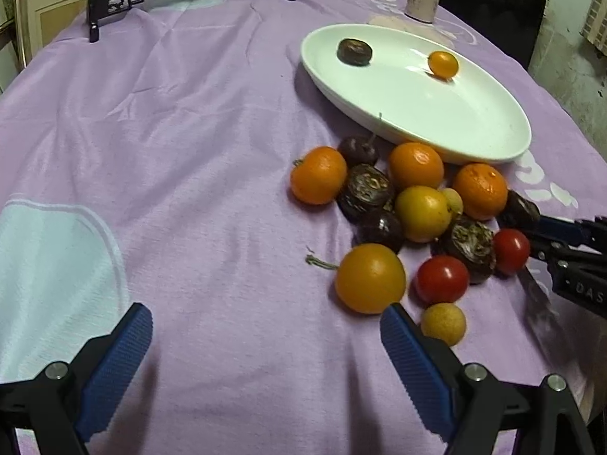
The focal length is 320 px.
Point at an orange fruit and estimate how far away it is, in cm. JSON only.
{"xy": [318, 177], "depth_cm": 18.3}
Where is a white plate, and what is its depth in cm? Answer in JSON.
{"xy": [466, 117], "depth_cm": 27.7}
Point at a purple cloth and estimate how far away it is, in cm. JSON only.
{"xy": [266, 434], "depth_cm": 11.9}
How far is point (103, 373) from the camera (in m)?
0.073
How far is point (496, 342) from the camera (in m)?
0.145
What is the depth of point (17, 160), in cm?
22.4
